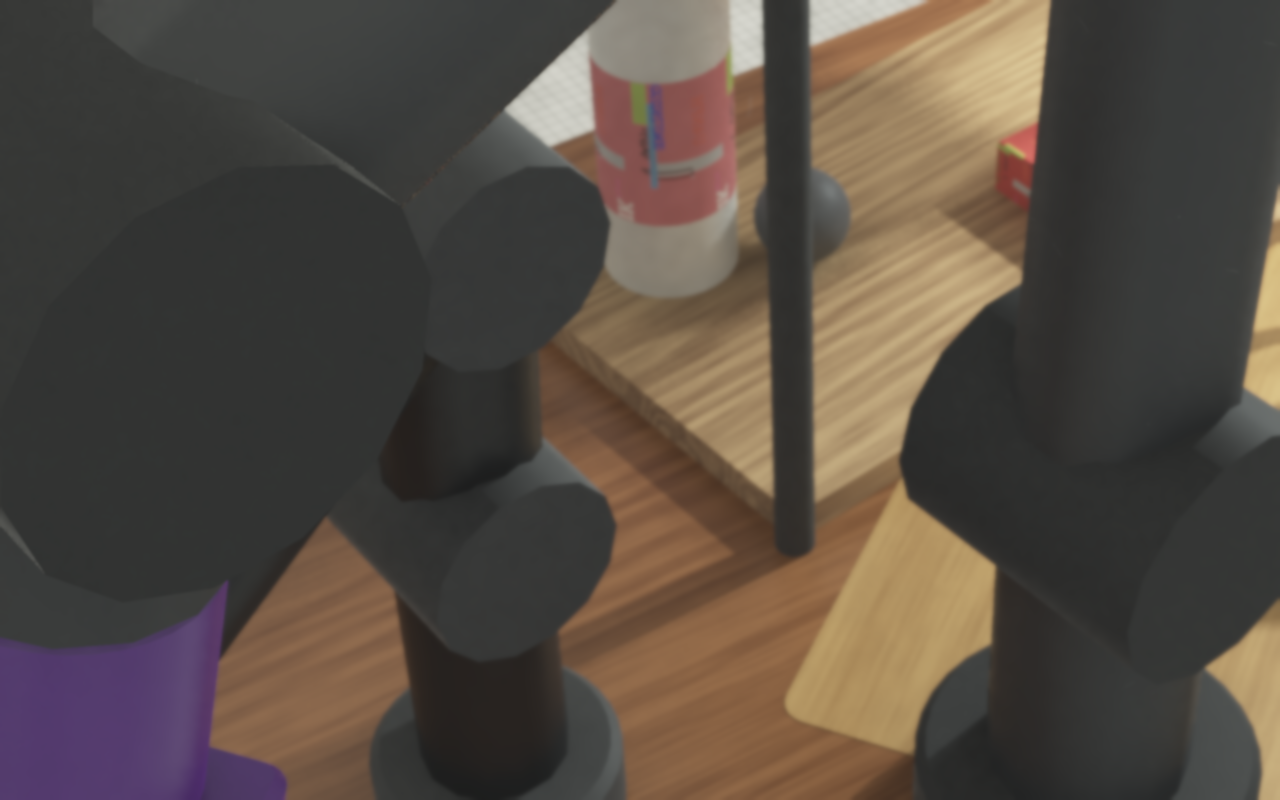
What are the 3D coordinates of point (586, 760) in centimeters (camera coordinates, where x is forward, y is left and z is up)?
(97.4, 1.9, -12.9)

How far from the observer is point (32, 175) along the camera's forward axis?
481mm

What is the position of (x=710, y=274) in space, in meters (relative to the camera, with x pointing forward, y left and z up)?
(1.187, -0.031, 0.055)

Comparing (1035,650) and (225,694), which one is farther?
(225,694)

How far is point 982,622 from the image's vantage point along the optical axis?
3.478 feet

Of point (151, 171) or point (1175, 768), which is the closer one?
point (151, 171)

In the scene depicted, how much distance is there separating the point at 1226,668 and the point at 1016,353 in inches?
9.96

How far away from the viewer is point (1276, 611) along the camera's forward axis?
1.057m

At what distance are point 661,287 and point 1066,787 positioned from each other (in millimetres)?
342

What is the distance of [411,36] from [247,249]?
0.057 metres

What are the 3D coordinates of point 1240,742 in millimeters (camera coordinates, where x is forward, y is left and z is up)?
(965, -213, -121)

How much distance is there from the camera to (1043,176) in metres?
0.788

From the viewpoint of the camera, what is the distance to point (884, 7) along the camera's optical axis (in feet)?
9.402

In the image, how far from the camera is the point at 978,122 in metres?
1.271

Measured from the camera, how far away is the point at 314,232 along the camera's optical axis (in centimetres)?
49.5

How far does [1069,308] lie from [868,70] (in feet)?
1.717

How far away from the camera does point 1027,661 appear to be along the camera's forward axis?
2.956 feet

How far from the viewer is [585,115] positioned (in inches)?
108.36

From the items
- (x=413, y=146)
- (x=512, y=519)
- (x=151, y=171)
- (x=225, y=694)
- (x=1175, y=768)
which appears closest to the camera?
(x=151, y=171)

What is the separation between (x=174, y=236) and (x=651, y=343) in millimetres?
699

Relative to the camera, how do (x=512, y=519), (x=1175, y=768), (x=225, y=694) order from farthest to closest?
1. (x=225, y=694)
2. (x=1175, y=768)
3. (x=512, y=519)

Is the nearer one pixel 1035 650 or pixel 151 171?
pixel 151 171

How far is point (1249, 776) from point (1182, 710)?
0.055 m
